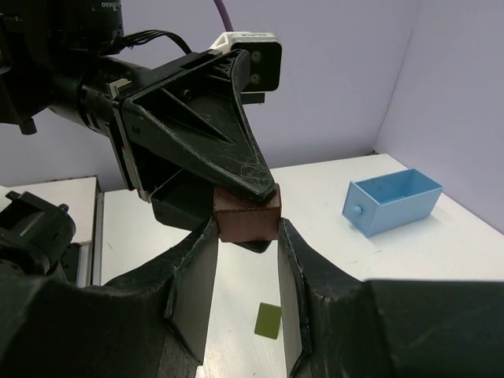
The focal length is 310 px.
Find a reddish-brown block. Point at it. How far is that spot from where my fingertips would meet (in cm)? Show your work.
Where the fingertips would meet: pixel (246, 226), depth ≈ 14.9 cm
Reddish-brown block: pixel (244, 220), depth ≈ 14.1 cm
Ahead = object depth - fingertip depth = 14.1 - 14.9 = -0.8 cm
Right of the fingertips ≈ -0.1 cm
Down from the fingertips ≈ -0.4 cm
Distance = √(ahead² + right² + down²) = √((-0.8)² + (-0.1)² + (-0.4)²) = 0.9 cm
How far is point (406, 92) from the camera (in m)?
0.751
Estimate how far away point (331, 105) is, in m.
0.752
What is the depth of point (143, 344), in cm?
6.1
